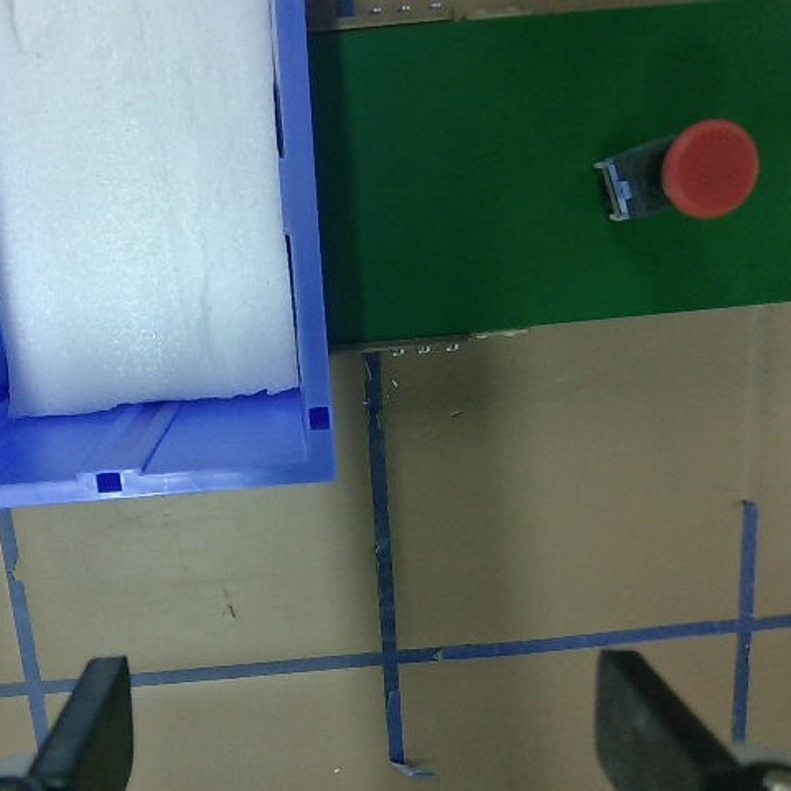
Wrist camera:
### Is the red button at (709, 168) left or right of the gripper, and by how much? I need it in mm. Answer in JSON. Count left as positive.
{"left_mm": -168}

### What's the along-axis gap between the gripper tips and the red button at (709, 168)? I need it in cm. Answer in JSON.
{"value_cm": 19}

